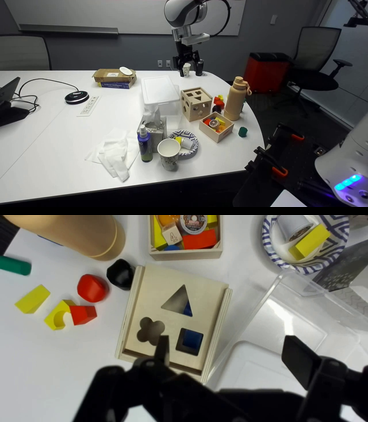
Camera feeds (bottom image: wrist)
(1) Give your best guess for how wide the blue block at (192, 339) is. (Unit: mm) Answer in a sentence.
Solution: The real-world width of the blue block at (192, 339) is close to 27 mm.
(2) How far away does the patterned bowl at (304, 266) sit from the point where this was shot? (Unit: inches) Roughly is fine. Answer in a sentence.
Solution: From where the picture was taken, the patterned bowl at (304, 266) is about 15 in away.
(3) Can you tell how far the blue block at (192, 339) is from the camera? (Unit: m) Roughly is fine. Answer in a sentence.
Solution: Along the camera's viewing axis, the blue block at (192, 339) is 0.31 m out.
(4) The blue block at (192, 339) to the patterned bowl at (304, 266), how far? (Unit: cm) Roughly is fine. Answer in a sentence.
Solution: The distance from the blue block at (192, 339) to the patterned bowl at (304, 266) is 26 cm.
